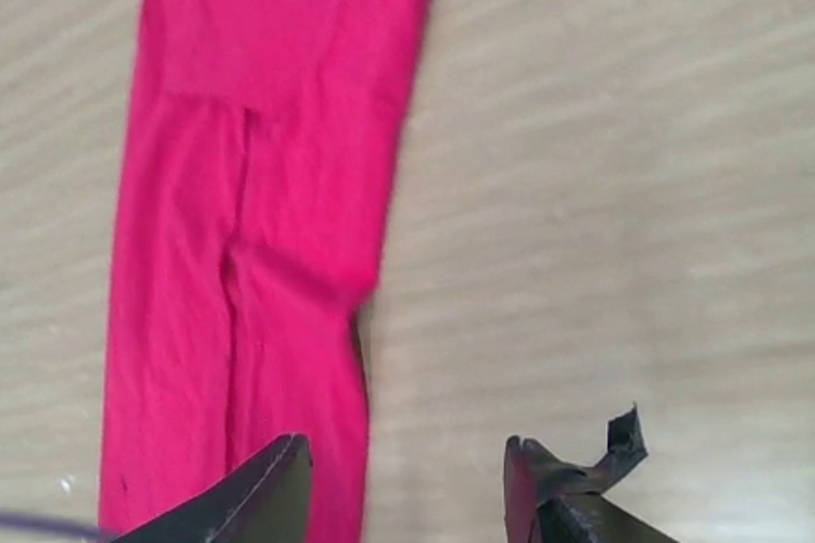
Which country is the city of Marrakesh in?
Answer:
Marrakesh is in Morocco.
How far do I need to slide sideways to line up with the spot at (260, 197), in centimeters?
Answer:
9.2 cm to the left
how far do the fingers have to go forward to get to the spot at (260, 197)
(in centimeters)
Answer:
26.8 cm
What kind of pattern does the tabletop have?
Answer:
Pale, streaky wood-like grain
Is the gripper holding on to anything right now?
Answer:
No, its jaws are open and nothing appears to be held between them.
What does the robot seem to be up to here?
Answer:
It seems to be handling or folding a piece of fabric on a table.
